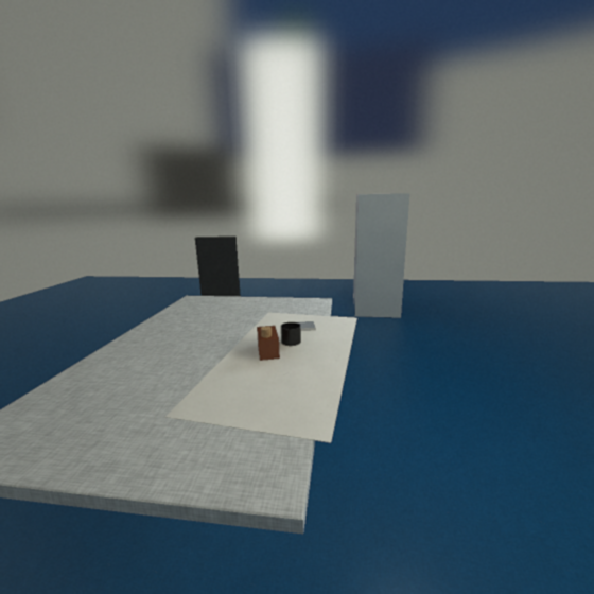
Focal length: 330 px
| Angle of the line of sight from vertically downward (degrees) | 73° |
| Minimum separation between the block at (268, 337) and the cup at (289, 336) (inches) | 0.6 inches |
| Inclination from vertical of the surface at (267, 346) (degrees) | 0° |
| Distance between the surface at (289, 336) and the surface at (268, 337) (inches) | 3.6 inches |
